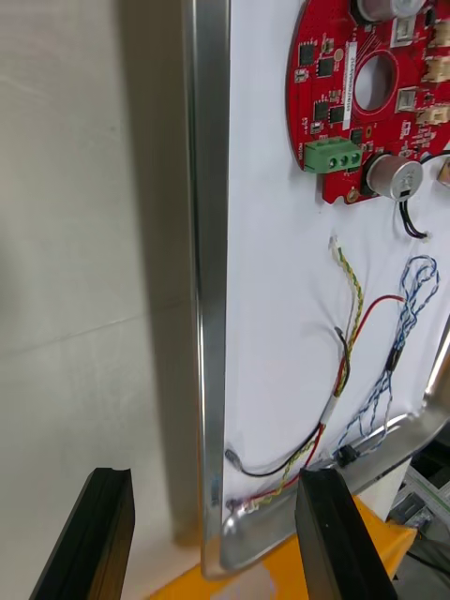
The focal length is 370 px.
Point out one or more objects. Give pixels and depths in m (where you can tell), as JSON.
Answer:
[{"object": "board", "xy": [360, 85], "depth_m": 0.133}, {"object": "black cable", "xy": [273, 472]}]

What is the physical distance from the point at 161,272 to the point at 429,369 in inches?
11.15

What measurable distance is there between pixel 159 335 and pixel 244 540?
0.18m

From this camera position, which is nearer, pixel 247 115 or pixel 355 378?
pixel 247 115

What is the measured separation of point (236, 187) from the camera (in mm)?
141

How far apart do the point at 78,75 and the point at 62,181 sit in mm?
29

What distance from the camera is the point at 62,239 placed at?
11.7cm

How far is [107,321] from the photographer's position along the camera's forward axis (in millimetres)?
139

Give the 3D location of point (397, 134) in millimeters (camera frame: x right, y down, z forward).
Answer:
(73, -67, 148)

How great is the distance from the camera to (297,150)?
0.459 ft

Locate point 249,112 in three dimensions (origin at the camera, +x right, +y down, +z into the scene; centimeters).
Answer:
(1.2, -6.6, 13.0)

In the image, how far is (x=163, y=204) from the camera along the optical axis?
0.13m

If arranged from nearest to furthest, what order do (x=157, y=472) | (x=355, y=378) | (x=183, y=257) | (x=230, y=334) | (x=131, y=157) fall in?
(x=131, y=157), (x=183, y=257), (x=230, y=334), (x=157, y=472), (x=355, y=378)

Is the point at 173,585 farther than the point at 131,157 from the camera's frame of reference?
Yes

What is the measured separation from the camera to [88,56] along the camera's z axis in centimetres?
9.9

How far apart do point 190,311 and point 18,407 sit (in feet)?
0.24

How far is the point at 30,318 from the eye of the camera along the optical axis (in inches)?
4.84

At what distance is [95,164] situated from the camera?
112 millimetres
